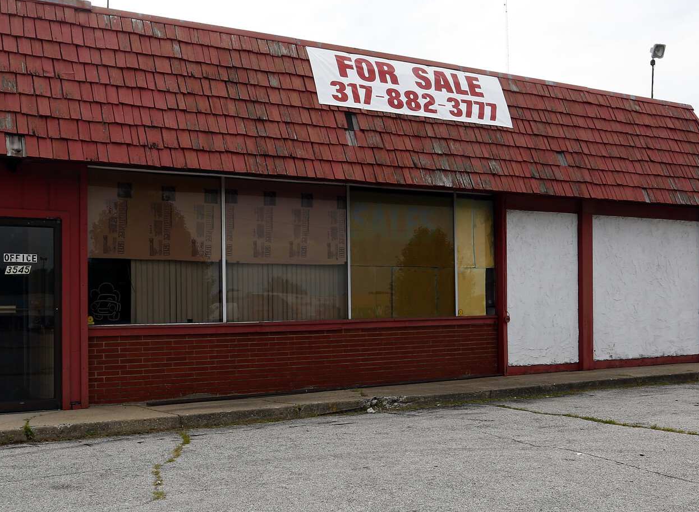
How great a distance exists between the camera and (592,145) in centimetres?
1475

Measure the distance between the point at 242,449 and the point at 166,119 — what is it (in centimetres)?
426

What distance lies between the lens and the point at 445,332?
13.3 m

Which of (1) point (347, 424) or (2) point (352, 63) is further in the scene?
(2) point (352, 63)

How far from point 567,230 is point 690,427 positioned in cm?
566

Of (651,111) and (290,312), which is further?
(651,111)

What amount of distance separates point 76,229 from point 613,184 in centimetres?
882

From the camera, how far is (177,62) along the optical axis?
1086cm

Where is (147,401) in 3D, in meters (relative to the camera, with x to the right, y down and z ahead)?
(-2.41, 1.74, 10.49)

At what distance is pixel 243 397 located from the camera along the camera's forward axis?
1117cm

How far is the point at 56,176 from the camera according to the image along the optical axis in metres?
9.92

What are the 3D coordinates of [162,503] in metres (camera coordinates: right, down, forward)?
(-1.28, 1.69, 6.05)

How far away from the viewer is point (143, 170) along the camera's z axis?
34.6 feet

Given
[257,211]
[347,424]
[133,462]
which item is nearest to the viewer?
[133,462]

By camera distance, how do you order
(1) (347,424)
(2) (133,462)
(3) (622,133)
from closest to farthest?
1. (2) (133,462)
2. (1) (347,424)
3. (3) (622,133)

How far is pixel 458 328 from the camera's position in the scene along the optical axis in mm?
13419

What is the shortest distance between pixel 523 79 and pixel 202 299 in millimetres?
6729

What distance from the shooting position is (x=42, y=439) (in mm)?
8740

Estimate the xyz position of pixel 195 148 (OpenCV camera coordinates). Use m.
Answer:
(-1.85, -1.30, 10.43)

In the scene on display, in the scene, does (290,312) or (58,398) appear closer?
(58,398)

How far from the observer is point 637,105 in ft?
52.5

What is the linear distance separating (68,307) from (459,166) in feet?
19.5

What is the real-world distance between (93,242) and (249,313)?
7.58 ft
